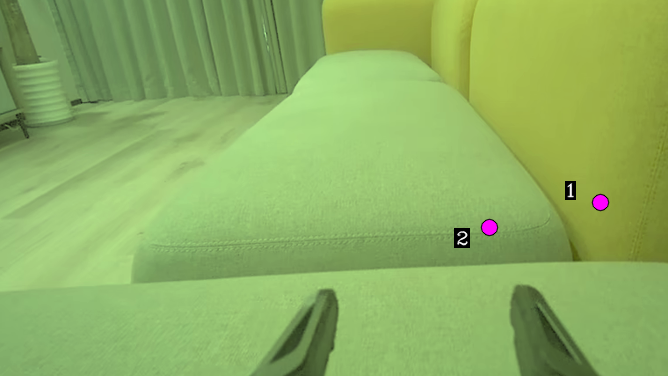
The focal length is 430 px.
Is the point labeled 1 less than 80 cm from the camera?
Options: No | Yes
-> Yes
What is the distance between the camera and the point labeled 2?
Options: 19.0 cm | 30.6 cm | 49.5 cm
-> 49.5 cm
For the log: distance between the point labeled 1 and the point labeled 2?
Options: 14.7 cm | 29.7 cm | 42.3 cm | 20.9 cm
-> 14.7 cm
